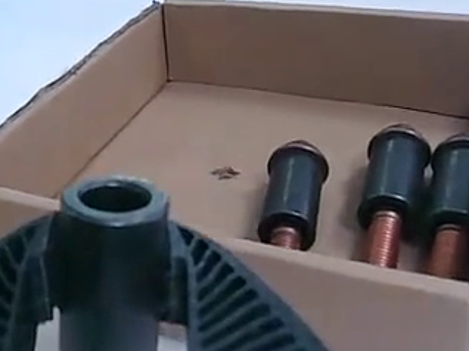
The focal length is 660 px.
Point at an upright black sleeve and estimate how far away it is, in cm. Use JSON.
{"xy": [114, 285], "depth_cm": 11.2}
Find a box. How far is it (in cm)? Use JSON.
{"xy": [353, 316], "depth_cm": 15.5}
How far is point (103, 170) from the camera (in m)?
0.269
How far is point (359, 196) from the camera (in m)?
0.237
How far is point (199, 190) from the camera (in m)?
0.259
